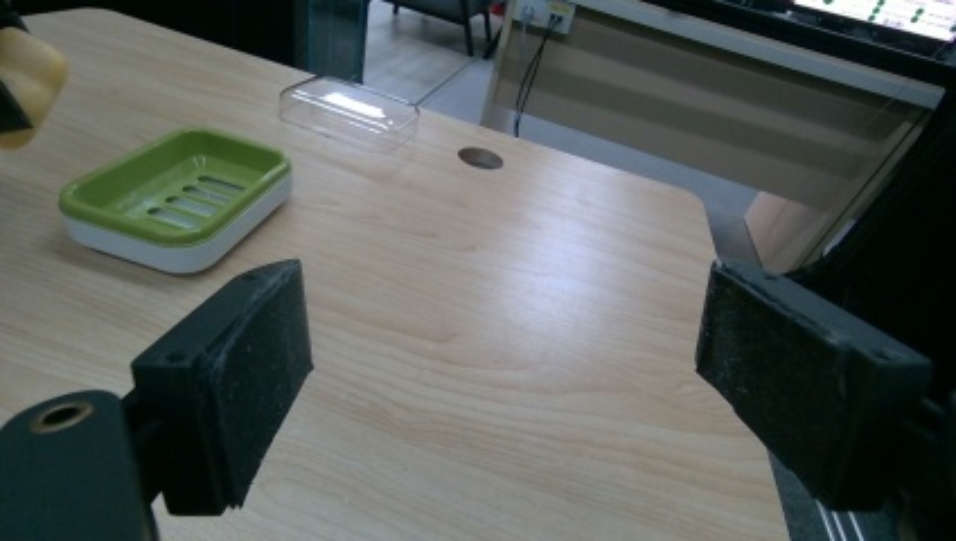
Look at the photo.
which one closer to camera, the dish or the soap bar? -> The soap bar.
